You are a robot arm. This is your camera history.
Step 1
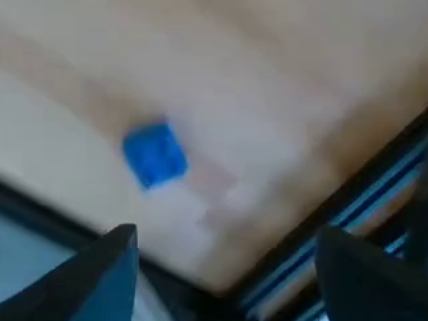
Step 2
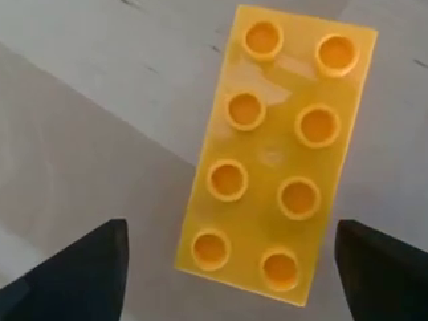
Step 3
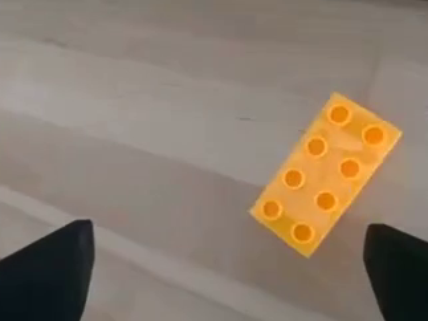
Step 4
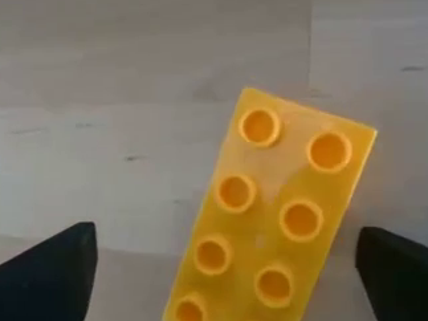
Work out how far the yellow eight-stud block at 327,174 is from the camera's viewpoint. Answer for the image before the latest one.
18.2 cm
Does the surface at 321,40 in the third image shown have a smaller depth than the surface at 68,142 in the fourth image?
no
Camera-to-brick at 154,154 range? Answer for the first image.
27.8 cm
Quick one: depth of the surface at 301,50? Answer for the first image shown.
27.1 cm
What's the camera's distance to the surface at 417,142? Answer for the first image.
29.7 cm
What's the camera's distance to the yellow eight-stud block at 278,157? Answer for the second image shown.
9.5 cm
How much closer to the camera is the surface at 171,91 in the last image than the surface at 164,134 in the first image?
15.1 cm
